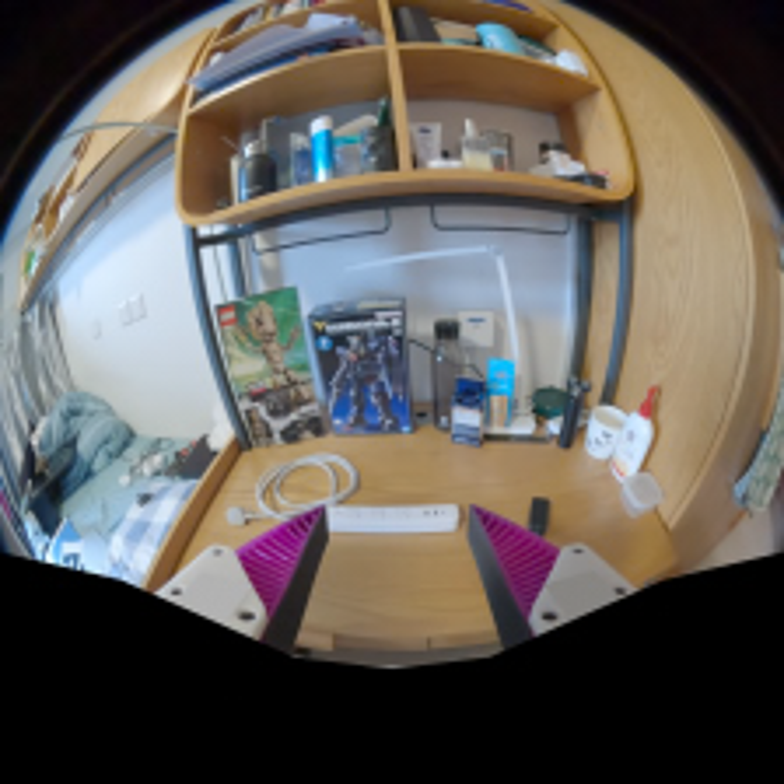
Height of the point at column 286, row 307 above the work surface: 32.2cm
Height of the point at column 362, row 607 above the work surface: 0.0cm
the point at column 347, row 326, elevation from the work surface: 27.4cm
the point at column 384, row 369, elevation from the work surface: 17.5cm
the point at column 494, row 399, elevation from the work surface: 9.4cm
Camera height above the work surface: 43.2cm
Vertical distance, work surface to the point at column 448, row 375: 14.5cm
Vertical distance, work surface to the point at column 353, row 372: 17.2cm
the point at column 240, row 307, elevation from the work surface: 34.4cm
